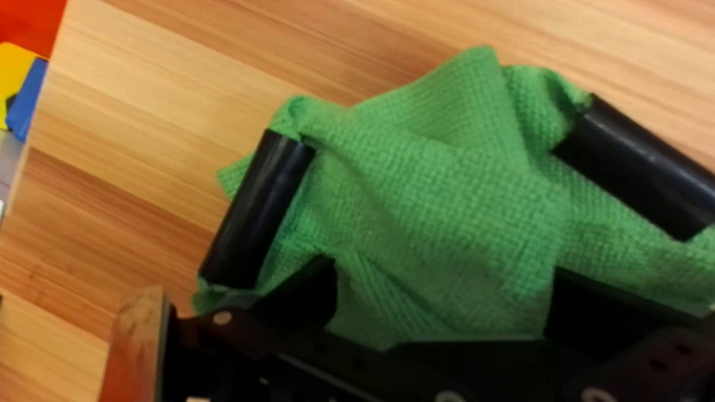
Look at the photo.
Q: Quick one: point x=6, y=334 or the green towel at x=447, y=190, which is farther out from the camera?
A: point x=6, y=334
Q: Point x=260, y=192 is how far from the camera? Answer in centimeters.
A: 14
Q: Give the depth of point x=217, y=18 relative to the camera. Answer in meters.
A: 0.18
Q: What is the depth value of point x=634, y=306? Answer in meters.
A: 0.10
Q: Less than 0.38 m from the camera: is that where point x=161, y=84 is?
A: Yes
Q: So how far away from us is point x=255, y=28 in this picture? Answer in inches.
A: 7
